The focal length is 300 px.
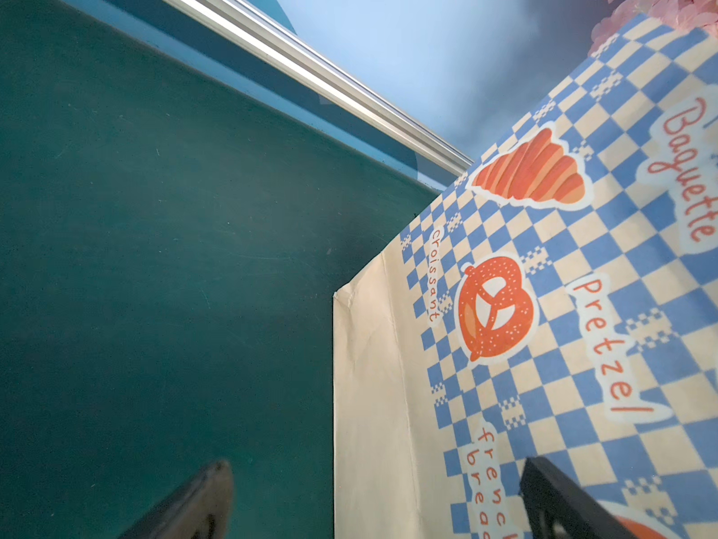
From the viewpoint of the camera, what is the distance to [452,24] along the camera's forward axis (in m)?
0.396

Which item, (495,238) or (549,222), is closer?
(549,222)

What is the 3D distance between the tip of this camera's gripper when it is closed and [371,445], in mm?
110

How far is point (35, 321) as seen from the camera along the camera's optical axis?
0.598 ft

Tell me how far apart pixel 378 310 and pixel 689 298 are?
0.572 feet

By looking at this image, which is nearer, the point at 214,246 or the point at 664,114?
the point at 664,114

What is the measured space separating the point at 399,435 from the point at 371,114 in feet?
1.250

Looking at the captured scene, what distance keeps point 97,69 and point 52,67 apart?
2.9 cm

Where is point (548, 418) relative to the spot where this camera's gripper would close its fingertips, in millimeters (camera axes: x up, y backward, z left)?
(0, -17, -67)

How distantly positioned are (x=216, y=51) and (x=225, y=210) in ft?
0.641

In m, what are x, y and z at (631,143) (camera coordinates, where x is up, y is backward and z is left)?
(0.048, -0.118, -0.112)

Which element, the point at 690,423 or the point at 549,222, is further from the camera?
the point at 549,222

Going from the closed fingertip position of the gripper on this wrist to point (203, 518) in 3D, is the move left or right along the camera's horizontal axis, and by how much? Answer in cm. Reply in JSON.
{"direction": "left", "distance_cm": 4.7}

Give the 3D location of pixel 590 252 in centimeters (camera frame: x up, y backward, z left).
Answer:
(0.7, -11.7, -9.5)

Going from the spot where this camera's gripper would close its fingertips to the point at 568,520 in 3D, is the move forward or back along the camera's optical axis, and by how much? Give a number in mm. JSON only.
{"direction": "back", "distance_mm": 31}

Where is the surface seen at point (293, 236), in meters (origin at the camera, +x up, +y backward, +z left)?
(0.030, -0.317, 0.066)

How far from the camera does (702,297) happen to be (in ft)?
0.281

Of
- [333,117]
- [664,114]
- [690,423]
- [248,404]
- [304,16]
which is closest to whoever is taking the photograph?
[690,423]

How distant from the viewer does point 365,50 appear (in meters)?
0.408

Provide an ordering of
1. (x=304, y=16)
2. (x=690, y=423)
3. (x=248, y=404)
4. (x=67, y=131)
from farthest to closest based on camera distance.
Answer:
(x=304, y=16) > (x=67, y=131) > (x=248, y=404) > (x=690, y=423)

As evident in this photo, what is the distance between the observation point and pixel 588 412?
0.329 feet

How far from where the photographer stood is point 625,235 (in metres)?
0.109

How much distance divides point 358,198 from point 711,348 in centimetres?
36.1

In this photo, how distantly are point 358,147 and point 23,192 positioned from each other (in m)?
0.356

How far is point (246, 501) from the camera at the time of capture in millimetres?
190

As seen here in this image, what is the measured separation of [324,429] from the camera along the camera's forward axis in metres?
0.238

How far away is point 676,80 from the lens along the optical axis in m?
0.111
